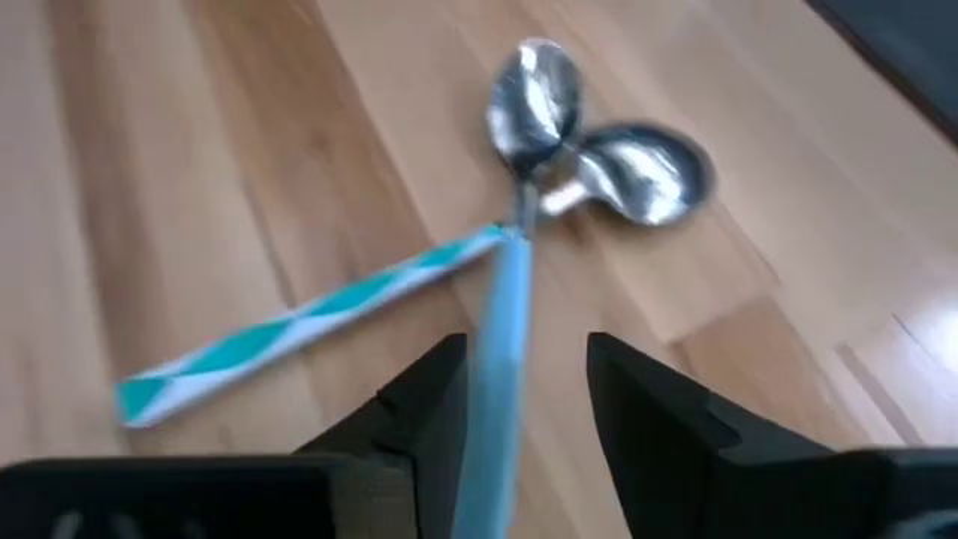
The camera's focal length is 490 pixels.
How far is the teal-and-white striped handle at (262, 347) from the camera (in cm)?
12.0
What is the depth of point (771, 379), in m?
0.13
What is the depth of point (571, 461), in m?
0.12
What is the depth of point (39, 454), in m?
0.11
